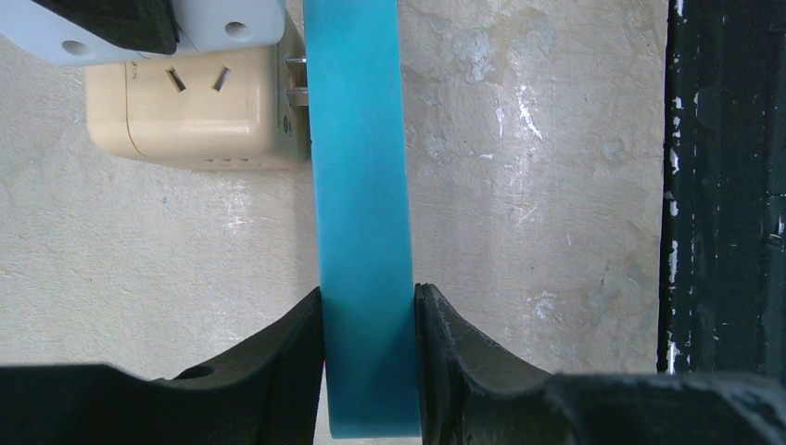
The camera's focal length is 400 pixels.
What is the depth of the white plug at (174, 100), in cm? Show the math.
Real span: about 6.4 cm
Edge pixels: (87, 106), (303, 92)
Apparent span = sqrt((303 - 87)^2 + (106 - 92)^2) = 216 px
Depth = focal length * real span / apparent span = 400 * 6.4 / 216 = 11.9 cm
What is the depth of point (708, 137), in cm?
17.6
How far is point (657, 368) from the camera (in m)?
0.182
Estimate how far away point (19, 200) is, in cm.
17.6
